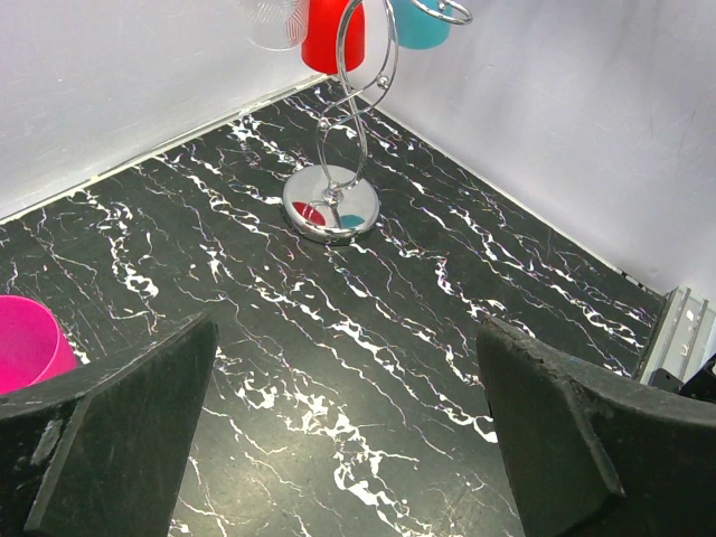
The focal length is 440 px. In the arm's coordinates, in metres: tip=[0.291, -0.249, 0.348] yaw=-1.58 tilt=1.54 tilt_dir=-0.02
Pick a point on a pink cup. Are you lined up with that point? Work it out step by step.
Pink cup: at (36, 352)
Spot straight below the gripper: (272, 509)
Offset right in the image ≈ -0.208 m
Offset up in the image ≈ 0.087 m
Image right, in the arm's axes = (cos(yaw), sin(yaw)) = (cos(-1.58), sin(-1.58)) = (-0.009, -1.000)
Image up, in the arm's axes = (-sin(yaw), cos(yaw)) = (1.000, -0.009)
Move = offset right × image right + offset up × image up = -0.208 × (-0.009, -1.000) + 0.087 × (1.000, -0.009) = (0.089, 0.207) m
New position = tip + move = (0.291, -0.249) + (0.089, 0.207) = (0.380, -0.042) m
Length of the move = √(0.089² + 0.207²) = 0.225 m
Lined up (within 0.02 m)? 0.225 ≥ 0.02, so no
